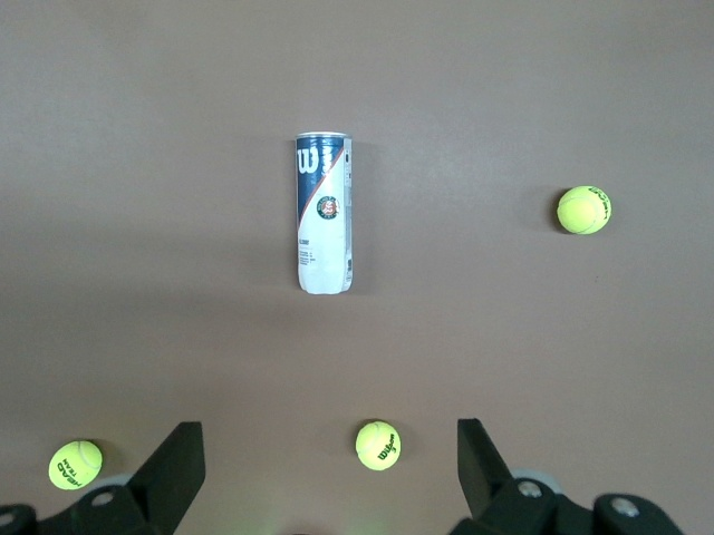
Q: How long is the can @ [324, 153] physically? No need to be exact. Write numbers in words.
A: Twenty-one centimetres.
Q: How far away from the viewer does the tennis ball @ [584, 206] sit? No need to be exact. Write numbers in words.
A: Fifty-seven centimetres.
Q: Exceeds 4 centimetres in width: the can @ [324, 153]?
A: Yes.
